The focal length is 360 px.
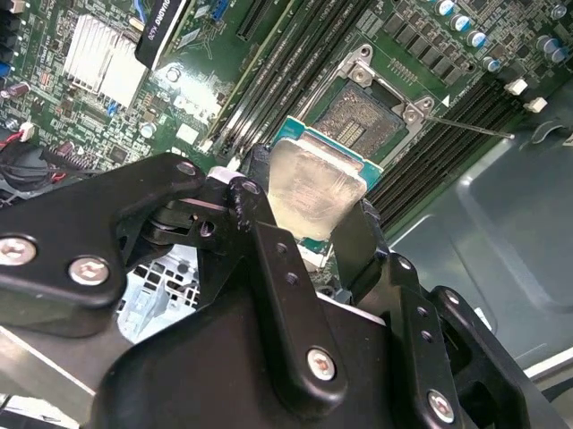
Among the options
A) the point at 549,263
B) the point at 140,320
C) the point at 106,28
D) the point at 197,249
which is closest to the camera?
the point at 197,249

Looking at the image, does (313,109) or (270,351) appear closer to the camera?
(270,351)

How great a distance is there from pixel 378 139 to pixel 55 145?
0.783ft

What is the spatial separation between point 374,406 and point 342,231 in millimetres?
89

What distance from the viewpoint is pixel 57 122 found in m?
0.253

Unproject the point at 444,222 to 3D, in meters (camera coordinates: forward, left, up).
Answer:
(0.263, -0.119, -0.007)

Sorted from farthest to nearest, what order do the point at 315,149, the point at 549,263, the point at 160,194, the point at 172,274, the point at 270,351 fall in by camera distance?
the point at 172,274, the point at 549,263, the point at 315,149, the point at 160,194, the point at 270,351

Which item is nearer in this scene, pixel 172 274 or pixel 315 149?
pixel 315 149

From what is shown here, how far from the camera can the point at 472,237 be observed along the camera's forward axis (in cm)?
23.5

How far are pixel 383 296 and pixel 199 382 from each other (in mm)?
65

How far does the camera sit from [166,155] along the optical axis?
0.104m

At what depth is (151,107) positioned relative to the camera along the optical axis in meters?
0.245

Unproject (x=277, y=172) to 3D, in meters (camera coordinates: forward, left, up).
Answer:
(0.144, 0.003, 0.016)

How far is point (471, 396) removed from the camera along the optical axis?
0.308ft

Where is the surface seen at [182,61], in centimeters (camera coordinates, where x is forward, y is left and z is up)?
(22.7, 6.6, 9.8)

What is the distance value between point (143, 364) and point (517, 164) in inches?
10.27

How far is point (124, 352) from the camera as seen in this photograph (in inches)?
2.37

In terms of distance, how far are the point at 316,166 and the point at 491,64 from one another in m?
0.157

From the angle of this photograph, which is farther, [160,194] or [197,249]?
[197,249]

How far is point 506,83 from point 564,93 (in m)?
0.047

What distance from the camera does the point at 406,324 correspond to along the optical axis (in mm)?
86

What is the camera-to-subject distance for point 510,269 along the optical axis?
201 millimetres

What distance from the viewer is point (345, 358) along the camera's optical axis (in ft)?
0.246
